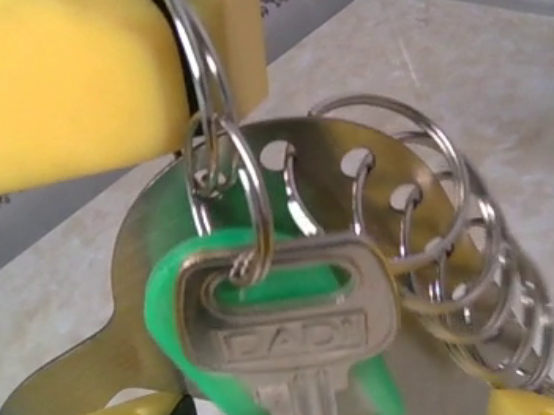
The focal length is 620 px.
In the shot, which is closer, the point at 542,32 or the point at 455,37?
the point at 542,32

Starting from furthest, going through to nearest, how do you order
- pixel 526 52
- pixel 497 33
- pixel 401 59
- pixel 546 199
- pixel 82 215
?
pixel 82 215, pixel 401 59, pixel 497 33, pixel 526 52, pixel 546 199

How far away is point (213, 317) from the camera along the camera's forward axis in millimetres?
80

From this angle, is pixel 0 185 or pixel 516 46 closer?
pixel 0 185

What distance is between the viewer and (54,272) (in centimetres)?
64.4

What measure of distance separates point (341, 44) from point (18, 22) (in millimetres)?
690

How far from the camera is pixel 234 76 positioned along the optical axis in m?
0.07

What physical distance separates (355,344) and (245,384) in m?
0.02

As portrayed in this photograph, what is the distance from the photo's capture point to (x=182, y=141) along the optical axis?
71mm

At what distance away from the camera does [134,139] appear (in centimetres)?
7.0

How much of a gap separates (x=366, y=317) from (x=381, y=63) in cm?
60.6

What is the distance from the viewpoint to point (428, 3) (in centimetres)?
70.3

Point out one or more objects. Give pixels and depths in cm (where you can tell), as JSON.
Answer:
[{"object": "keyring", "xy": [254, 204]}, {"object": "keys", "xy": [289, 336], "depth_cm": 8.2}]

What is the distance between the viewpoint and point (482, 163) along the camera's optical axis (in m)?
0.48

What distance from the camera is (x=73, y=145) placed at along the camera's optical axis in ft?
0.24

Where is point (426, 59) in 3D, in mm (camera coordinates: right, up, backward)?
(154, 152, -620)

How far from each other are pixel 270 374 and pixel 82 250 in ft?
1.96

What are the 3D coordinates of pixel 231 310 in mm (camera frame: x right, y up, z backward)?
(-6, -13, -80)
